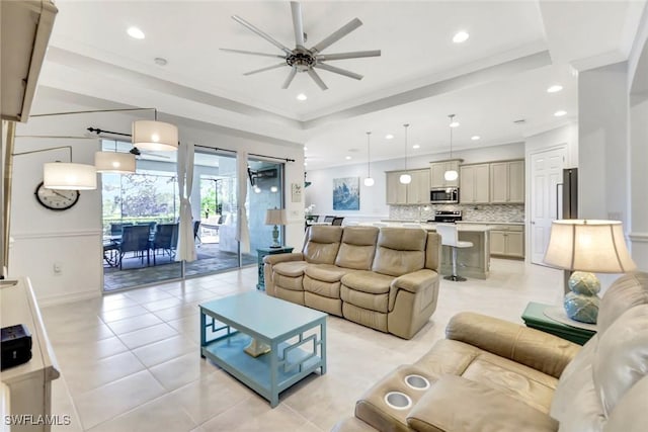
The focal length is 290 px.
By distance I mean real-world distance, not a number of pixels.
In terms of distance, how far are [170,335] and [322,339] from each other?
168 cm

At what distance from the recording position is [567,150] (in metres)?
5.47

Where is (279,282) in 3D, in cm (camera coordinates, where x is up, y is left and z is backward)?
(-89, 59, -385)

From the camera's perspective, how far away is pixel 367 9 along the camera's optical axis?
2607 mm

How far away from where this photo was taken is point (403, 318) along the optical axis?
109 inches

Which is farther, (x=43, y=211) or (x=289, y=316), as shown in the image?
(x=43, y=211)

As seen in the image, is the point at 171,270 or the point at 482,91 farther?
the point at 171,270

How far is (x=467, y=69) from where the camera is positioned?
11.9 ft

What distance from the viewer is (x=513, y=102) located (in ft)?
14.4

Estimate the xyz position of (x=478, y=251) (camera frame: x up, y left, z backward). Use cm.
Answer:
(-63, -273, -512)

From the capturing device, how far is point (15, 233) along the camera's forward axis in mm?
3590

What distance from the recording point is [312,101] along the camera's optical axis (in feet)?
15.8

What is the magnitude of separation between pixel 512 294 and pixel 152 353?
14.8 ft

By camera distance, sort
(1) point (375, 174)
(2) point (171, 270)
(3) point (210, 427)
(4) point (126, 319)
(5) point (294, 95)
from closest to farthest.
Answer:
(3) point (210, 427)
(4) point (126, 319)
(5) point (294, 95)
(2) point (171, 270)
(1) point (375, 174)

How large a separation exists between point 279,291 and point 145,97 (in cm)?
321

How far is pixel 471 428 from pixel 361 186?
369 inches

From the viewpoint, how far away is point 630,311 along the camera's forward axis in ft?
3.15

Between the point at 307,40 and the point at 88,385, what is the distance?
141 inches

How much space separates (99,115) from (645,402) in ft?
18.1

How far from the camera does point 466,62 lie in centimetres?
355

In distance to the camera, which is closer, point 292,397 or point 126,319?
point 292,397

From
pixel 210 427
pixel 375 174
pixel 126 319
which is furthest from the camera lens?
pixel 375 174

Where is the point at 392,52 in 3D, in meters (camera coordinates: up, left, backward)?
(1.86, -0.78, -3.29)
